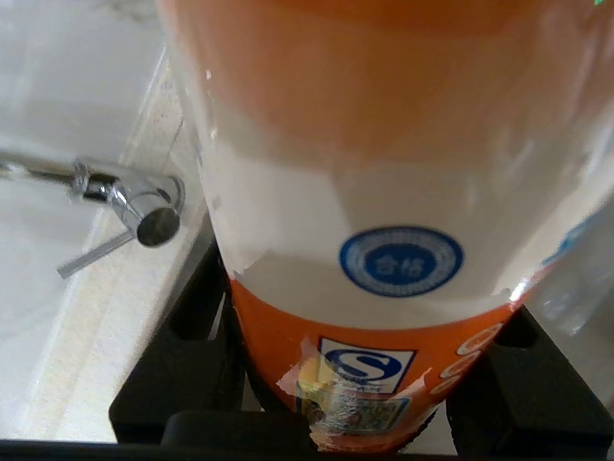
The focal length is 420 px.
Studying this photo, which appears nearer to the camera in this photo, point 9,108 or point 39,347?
point 9,108

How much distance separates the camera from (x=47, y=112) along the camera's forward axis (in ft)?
1.312

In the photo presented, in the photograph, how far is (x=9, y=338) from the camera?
19.44 inches

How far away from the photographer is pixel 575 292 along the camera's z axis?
433 mm

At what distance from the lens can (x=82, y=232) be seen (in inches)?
19.33

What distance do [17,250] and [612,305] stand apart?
0.617m

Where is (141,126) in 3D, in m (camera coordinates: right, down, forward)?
(-0.185, -0.117, 0.468)

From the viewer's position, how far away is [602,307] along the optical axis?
0.416m

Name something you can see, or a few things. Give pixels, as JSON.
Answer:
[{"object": "orange-labelled bottle", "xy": [402, 192]}]

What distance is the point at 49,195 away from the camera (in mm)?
444

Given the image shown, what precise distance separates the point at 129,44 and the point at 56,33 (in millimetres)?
66

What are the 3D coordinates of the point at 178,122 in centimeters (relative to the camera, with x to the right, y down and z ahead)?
(-14.6, -12.3, 47.8)

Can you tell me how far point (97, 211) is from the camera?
0.490m

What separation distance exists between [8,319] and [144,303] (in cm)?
15.7

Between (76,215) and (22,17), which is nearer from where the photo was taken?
(22,17)

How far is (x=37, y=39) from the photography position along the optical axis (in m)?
0.366

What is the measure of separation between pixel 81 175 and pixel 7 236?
127 millimetres
